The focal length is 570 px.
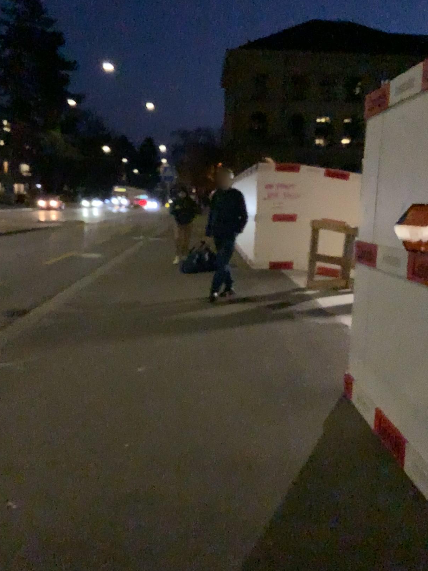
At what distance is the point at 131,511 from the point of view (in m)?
2.51

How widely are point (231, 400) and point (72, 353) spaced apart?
1.74 metres

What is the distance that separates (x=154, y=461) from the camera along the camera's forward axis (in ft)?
9.81

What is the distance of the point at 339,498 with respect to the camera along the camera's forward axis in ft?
8.77

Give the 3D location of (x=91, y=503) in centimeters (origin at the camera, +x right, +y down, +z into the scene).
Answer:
(-55, 97, 257)

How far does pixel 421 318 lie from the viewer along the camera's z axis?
9.14 feet

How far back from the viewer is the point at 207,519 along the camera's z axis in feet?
8.09

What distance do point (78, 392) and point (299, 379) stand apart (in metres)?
1.65

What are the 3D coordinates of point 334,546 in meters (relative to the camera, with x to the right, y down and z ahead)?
(0.48, 1.04, 2.32)

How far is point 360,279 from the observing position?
3.68m

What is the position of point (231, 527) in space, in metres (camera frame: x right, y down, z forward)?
(0.07, 1.01, 2.42)

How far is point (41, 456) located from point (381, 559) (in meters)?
1.75

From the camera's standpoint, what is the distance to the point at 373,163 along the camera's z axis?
11.4ft

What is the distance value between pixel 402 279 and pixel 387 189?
741 mm

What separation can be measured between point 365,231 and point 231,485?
5.77 ft

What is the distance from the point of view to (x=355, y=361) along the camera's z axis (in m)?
3.73

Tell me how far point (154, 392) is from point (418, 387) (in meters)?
1.88

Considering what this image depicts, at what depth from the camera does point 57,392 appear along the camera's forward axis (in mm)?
3987
